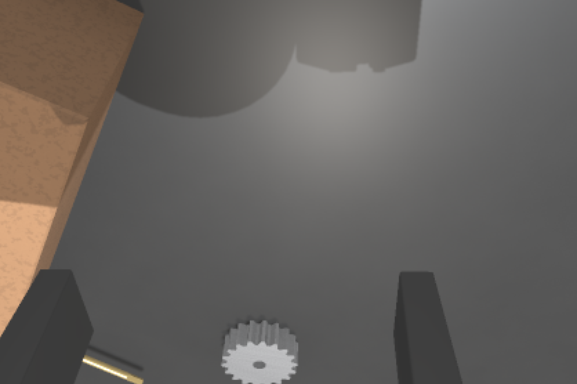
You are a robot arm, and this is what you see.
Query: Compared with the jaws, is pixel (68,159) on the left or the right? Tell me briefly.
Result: Left, as far as I can tell.
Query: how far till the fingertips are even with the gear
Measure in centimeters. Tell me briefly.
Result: Roughly 11.0 cm ahead of the tips.
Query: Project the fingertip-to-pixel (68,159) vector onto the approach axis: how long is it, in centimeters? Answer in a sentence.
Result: I'd say 4.8 cm.
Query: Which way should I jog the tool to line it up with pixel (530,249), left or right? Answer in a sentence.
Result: That's right.
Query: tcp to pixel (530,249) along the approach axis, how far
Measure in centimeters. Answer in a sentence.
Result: That'd be 12.5 cm.
